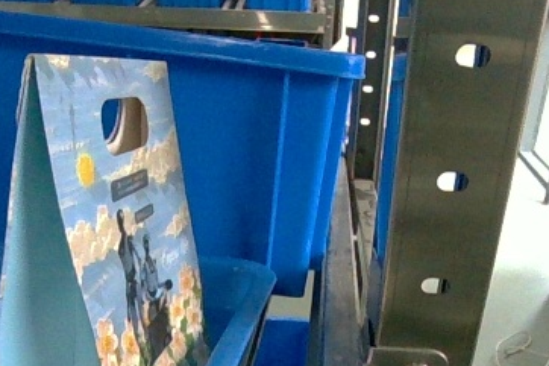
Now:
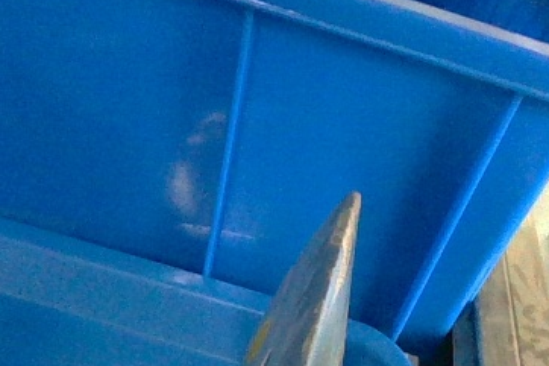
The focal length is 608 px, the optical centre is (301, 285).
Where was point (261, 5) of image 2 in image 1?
[129, 47]
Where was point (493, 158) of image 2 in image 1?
[284, 118]
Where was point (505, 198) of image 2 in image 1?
[301, 145]
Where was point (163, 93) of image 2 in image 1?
hidden
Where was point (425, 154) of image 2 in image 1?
[244, 123]
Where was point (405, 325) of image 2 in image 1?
[271, 264]
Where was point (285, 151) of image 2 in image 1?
hidden
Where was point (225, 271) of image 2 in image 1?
hidden
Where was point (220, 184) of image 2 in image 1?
hidden
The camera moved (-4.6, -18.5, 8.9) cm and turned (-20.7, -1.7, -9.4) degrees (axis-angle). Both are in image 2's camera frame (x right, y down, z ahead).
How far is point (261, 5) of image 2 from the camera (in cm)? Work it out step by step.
Same point in image 1: (129, 47)
Lens distortion: small
Corrected for the turn = (129, 47) rotated by (20.7, 1.7, 9.4) degrees = (179, -293)
Parallax in y = -293 - 5 = -298 px
Pixels from centre = -293 - 285 = -578 px
Depth = (focal length · move down - pixels from centre · move ahead) / parallax = (608 · (-18.5) - (-578) · 8.9) / (-298) = (-11248 - (-5144.2)) / (-298) = -6103.8 / (-298) = 20.5 cm
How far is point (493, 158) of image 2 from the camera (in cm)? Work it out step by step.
Same point in image 1: (284, 118)
Lens distortion: small
Corrected for the turn = (284, 118) rotated by (20.7, 1.7, 9.4) degrees = (354, -156)
Parallax in y = -156 - 158 = -314 px
Pixels from centre = -156 - 285 = -441 px
Depth = (focal length · move down - pixels from centre · move ahead) / parallax = (608 · (-18.5) - (-441) · 8.9) / (-314) = (-11248 - (-3924.9)) / (-314) = -7323.1 / (-314) = 23.3 cm
